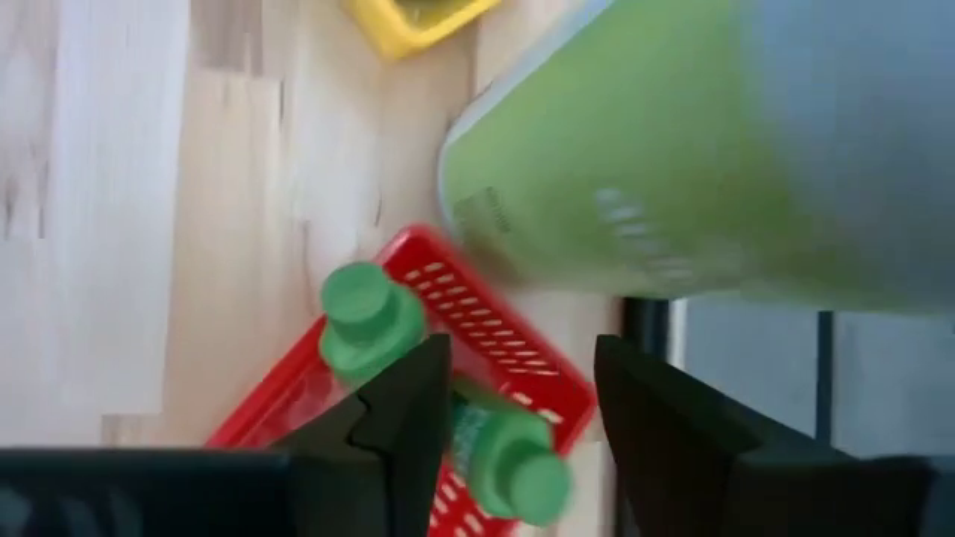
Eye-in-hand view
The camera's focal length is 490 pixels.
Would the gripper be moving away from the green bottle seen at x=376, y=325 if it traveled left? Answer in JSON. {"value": false}
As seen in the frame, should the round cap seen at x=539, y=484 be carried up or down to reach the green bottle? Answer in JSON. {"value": "up"}
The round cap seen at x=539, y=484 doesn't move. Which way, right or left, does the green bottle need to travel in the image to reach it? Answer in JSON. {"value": "right"}
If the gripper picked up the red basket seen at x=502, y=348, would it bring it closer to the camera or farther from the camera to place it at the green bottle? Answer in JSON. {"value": "closer"}
